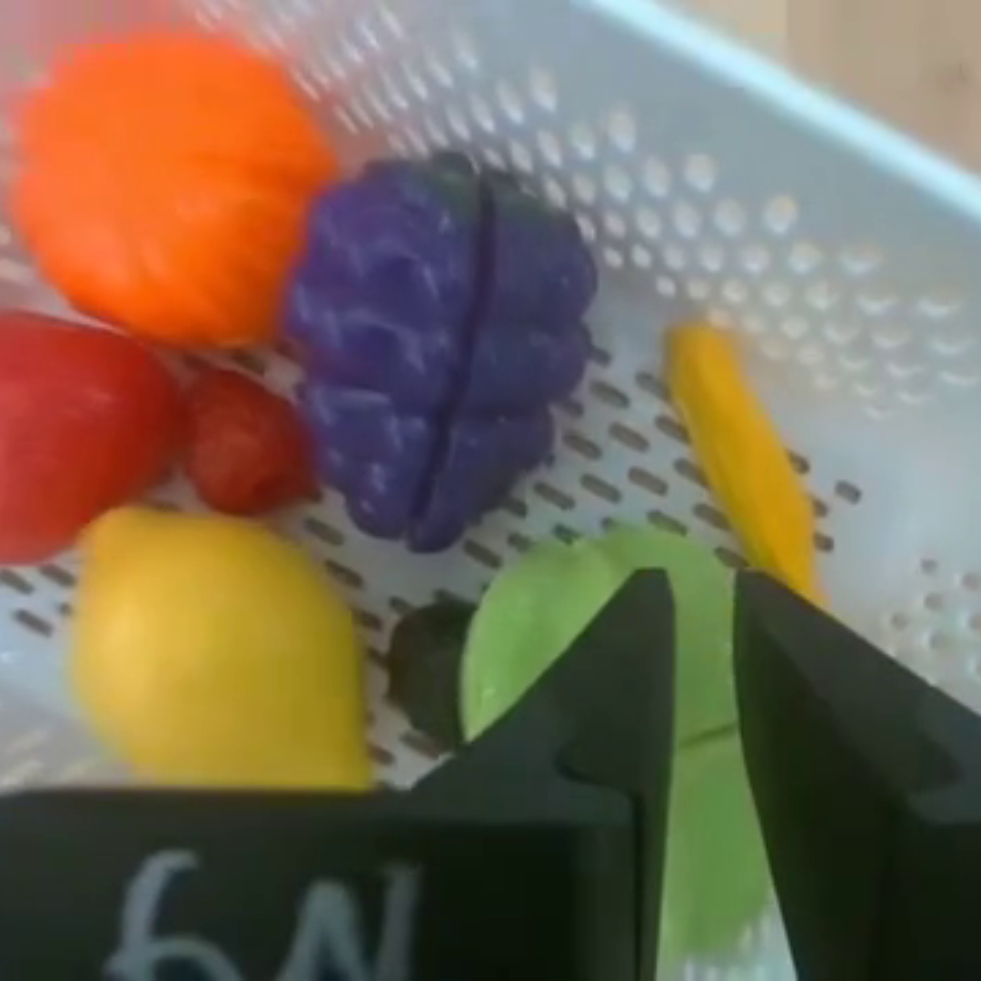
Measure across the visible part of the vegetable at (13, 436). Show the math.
True span ≈ 4.1 cm
Opposite edges: (13, 312), (13, 562)
Span in the image = 562 - 312 = 250 px
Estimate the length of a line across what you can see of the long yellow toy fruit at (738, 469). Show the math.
True span ≈ 1.5 cm
Opposite edges: (708, 484), (782, 449)
Span in the image = sqrt((782 - 708)^2 + (484 - 449)^2) = 82 px
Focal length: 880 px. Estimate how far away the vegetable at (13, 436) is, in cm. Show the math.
Depth = focal length * true span / span in the image = 880 * 4.1 / 250 = 14.4 cm
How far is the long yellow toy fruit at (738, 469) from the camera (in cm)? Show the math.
Depth = focal length * true span / span in the image = 880 * 1.5 / 82 = 16.1 cm
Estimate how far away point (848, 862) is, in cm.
7.0
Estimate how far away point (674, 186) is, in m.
0.12
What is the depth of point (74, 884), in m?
0.03
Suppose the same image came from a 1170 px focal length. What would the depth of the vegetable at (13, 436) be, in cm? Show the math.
Depth = focal length * true span / span in the image = 1170 * 4.1 / 250 = 19.2 cm
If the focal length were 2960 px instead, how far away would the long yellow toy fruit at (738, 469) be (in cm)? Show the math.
Depth = focal length * true span / span in the image = 2960 * 1.5 / 82 = 54.1 cm
